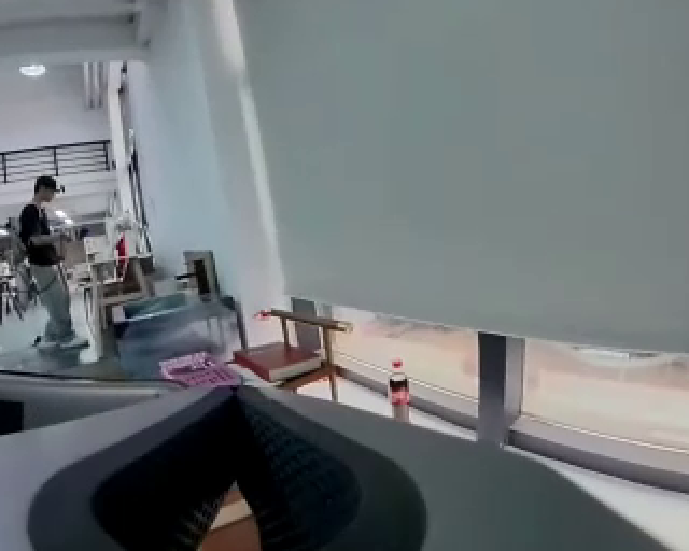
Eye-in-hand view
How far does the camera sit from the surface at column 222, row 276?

Approx. 149.5 centimetres

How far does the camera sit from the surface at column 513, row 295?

Approx. 72.9 centimetres

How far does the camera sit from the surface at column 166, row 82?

Approx. 156.9 centimetres

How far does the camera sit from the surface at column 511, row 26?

Approx. 54.6 centimetres

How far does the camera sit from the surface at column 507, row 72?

Approx. 59.1 centimetres

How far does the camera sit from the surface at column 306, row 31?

Approx. 92.6 centimetres

